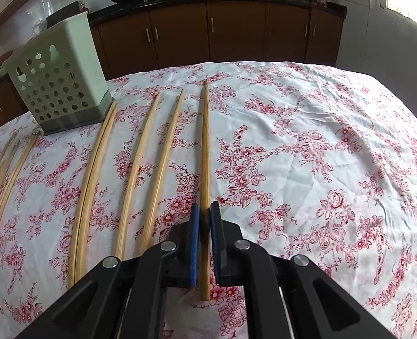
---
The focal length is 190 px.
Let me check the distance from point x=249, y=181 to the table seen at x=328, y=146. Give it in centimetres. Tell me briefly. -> ~9.9 cm
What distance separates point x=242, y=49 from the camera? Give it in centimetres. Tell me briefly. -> It's about 116.7 cm away.
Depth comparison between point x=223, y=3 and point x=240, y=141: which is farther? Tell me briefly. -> That's point x=223, y=3.
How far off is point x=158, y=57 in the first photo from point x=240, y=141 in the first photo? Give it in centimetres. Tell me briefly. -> About 129.3 cm apart.
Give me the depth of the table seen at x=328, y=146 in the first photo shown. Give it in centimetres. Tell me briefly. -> It's 16.7 cm away.
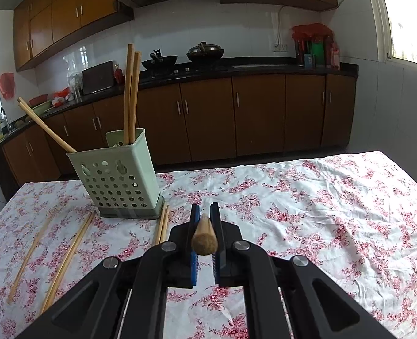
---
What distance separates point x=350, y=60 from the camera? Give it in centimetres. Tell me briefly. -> Roughly 116.2 cm from the viewpoint.
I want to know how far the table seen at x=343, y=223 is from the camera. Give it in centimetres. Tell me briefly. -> Close to 23.4 cm.
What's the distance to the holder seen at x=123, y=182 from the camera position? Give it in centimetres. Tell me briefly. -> Maybe 27.0 cm.
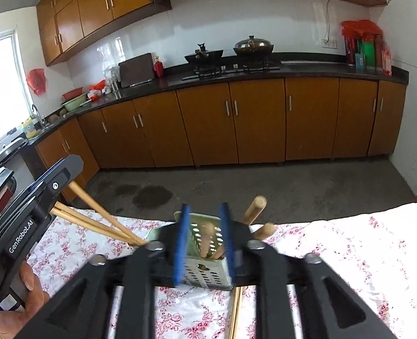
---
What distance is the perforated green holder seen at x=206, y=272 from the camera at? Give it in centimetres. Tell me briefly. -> Its depth is about 23.4 cm.
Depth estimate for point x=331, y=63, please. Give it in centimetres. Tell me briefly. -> Maybe 123.8 cm.
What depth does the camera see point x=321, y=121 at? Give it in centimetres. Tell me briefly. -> That's 117.5 cm.
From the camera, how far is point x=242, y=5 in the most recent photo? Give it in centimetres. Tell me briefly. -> I'd estimate 118.9 cm.
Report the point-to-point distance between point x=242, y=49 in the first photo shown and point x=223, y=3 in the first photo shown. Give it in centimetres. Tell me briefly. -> The distance is about 38.2 cm.
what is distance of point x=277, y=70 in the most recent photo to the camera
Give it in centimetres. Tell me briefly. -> About 108.3 cm.
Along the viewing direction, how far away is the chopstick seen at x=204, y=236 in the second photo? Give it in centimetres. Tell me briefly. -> About 7.4 cm from the camera.
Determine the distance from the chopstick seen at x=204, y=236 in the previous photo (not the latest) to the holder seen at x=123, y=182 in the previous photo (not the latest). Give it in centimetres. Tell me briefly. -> The distance is about 23.5 cm.
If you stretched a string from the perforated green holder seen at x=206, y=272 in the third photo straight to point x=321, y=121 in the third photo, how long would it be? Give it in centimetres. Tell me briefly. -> My estimate is 134.3 cm.
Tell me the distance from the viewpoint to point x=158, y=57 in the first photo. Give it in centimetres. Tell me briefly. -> I'd estimate 114.2 cm.
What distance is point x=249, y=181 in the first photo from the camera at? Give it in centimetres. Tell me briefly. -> Roughly 14.7 cm from the viewpoint.
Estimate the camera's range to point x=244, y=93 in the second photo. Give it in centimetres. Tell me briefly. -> About 129.8 cm from the camera.
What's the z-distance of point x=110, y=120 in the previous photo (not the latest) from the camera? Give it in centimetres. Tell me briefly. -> Roughly 137.8 cm.
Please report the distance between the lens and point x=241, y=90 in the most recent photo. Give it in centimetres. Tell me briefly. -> 117.0 cm.
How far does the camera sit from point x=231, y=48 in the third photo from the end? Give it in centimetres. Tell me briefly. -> Looks like 115.8 cm.
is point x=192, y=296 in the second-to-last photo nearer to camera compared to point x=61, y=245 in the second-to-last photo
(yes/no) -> yes
